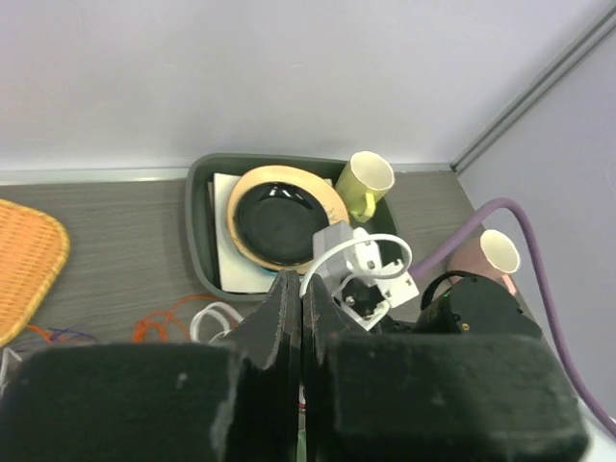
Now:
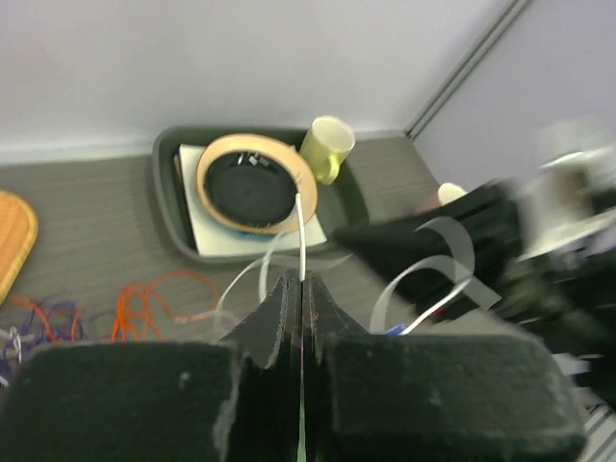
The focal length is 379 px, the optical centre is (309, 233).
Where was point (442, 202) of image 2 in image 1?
[483, 249]
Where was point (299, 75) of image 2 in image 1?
[342, 107]
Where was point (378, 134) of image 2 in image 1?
[421, 167]
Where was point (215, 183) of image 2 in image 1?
[245, 215]
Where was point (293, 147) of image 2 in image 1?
[328, 181]
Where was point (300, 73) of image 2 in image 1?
[343, 105]
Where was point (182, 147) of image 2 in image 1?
[216, 176]
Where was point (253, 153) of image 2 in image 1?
[287, 186]
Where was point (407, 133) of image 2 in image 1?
[453, 167]
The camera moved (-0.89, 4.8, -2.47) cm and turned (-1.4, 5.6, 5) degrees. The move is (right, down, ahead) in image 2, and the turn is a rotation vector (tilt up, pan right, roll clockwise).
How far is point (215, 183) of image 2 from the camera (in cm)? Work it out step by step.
In image 1: (245, 215)
Lens distortion: small
Corrected for the turn = (245, 215) rotated by (1.4, -5.6, -5) degrees = (204, 213)
Shift in y = 213 - 183 = 30 px
Pixels from centre = 213 - 233 = -20 px
Depth = (focal length * move down - pixels from centre * move ahead) / shift = (379 * 4.8 - (-20) * (-2.47)) / 30 = (1819.2 - 49.4) / 30 = 1769.8 / 30 = 59.0 cm
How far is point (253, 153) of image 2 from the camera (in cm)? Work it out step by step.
In image 1: (287, 186)
Lens distortion: small
Corrected for the turn = (287, 186) rotated by (1.4, -5.6, -5) degrees = (245, 180)
Shift in y = 180 - 153 = 27 px
Pixels from centre = 180 - 233 = -53 px
Depth = (focal length * move down - pixels from centre * move ahead) / shift = (379 * 4.8 - (-53) * (-2.47)) / 27 = (1819.2 - 130.91) / 27 = 1688.29 / 27 = 62.5 cm
